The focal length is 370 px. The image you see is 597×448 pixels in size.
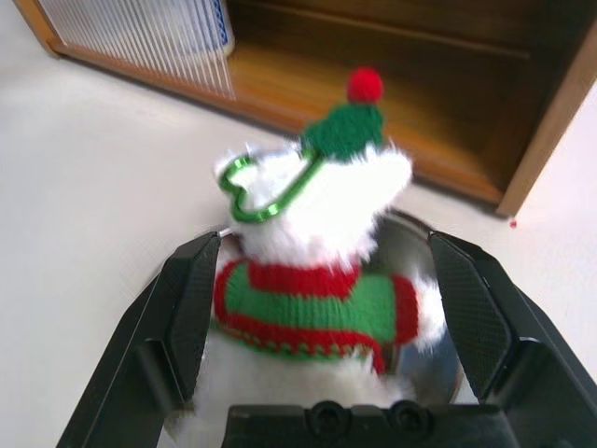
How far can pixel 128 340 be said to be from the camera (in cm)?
6.8

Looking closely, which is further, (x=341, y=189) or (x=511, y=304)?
(x=341, y=189)

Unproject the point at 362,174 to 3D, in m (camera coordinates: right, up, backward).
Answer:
(0.027, 0.019, -0.145)

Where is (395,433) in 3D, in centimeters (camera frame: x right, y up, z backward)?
(1.7, -3.5, -6.1)

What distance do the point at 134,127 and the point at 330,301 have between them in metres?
0.264

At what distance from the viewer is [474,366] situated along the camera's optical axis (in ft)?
0.264

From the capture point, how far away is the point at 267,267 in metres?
0.150

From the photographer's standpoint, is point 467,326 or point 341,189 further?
point 341,189

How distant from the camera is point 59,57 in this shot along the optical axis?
42.6cm

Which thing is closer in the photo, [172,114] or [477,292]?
[477,292]

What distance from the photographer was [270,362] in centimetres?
14.5

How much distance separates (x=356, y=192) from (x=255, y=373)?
3.26 inches

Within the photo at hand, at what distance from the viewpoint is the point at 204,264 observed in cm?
9.5

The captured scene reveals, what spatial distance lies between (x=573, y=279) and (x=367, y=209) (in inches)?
5.04

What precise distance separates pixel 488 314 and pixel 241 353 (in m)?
0.104

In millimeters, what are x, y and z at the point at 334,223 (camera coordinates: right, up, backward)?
(16, 0, -145)

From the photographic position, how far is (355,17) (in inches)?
13.84

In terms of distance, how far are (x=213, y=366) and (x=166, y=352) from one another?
3.68 inches

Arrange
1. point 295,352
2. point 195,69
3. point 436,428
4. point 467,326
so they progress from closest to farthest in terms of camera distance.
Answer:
point 436,428
point 467,326
point 295,352
point 195,69

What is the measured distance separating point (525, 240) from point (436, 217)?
4.9cm

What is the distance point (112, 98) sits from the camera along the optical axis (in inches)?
14.21

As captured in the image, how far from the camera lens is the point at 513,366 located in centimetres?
7.0

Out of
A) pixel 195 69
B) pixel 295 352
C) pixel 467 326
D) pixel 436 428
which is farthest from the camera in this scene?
pixel 195 69
